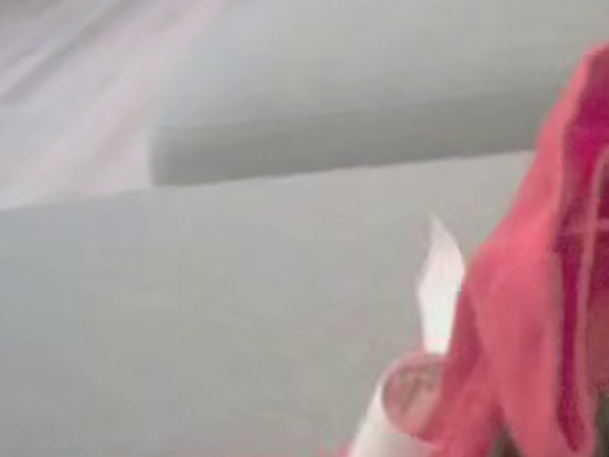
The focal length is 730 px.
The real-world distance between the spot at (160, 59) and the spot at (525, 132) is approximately 149.3cm.
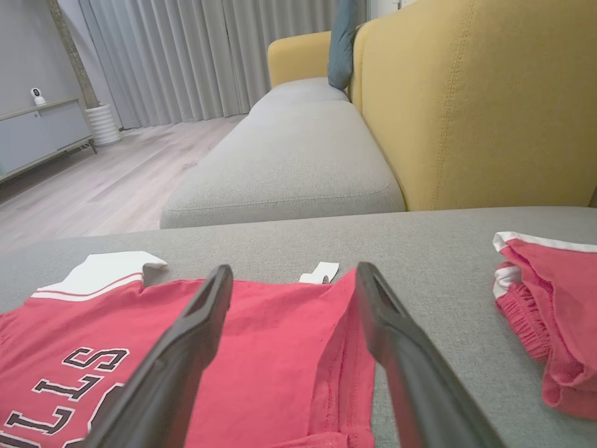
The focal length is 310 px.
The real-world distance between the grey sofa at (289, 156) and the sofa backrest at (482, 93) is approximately 43.6cm.
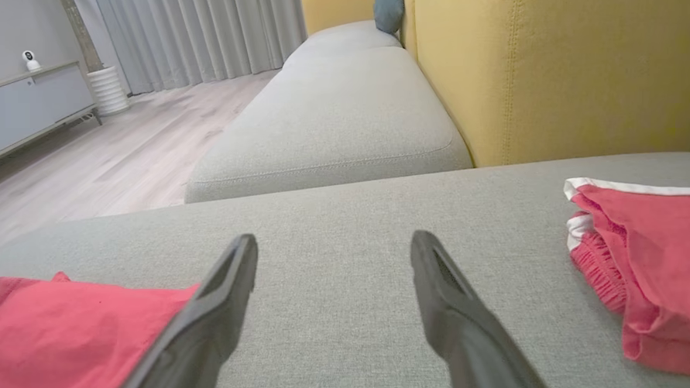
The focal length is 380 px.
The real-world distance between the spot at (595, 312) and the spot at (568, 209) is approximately 14.0cm.
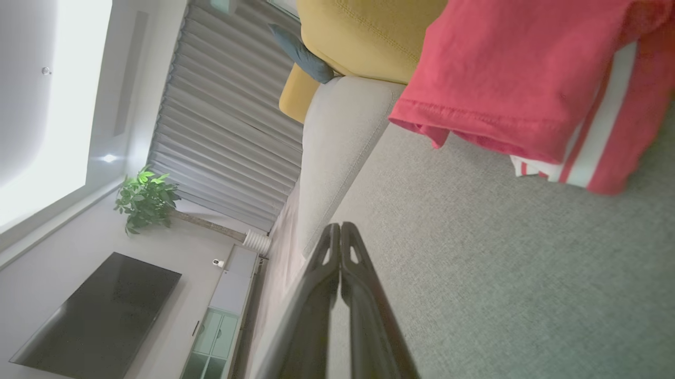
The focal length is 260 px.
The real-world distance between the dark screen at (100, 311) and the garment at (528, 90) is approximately 318.8cm.
